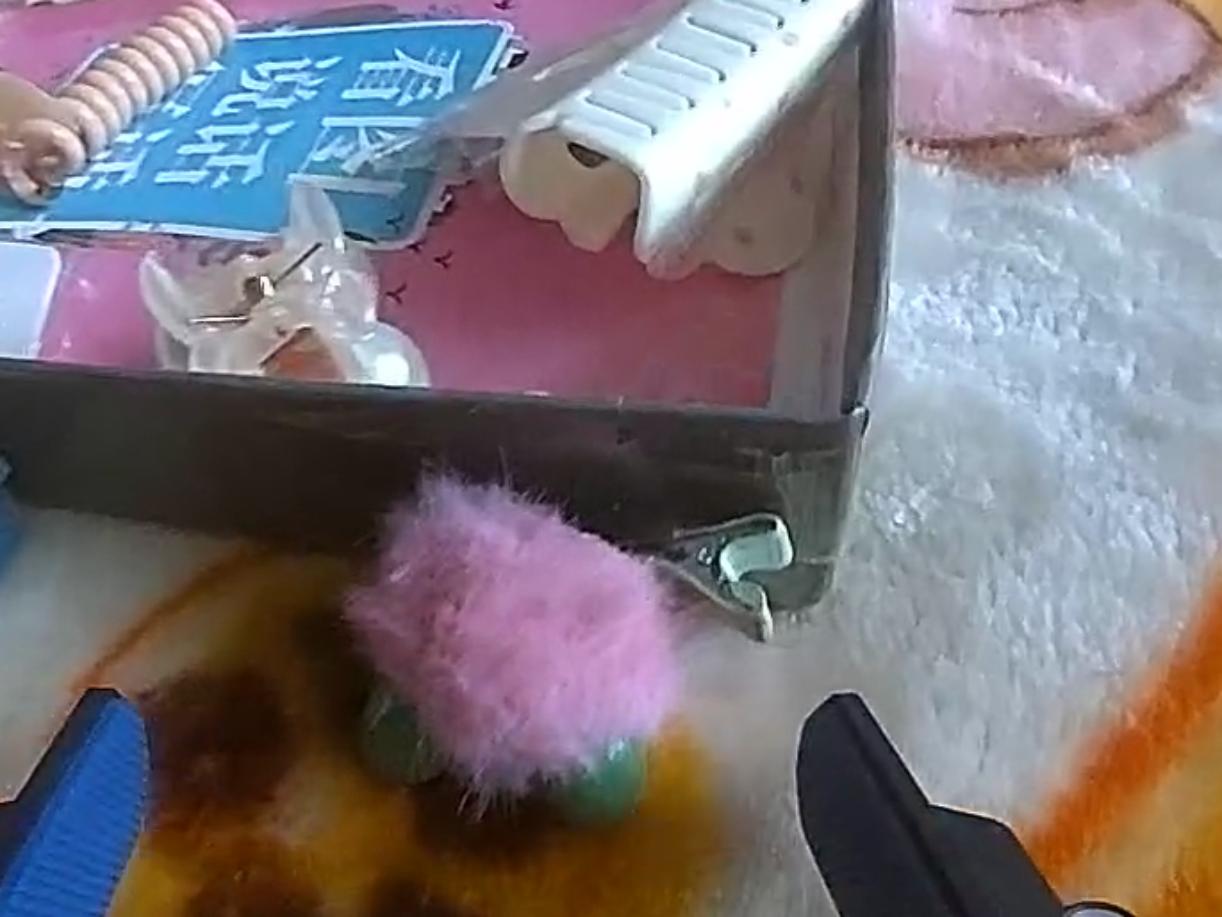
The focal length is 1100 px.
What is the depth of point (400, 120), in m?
0.227
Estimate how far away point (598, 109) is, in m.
0.156
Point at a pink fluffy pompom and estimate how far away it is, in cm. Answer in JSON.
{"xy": [511, 646], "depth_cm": 11.6}
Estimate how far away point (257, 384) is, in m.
0.132
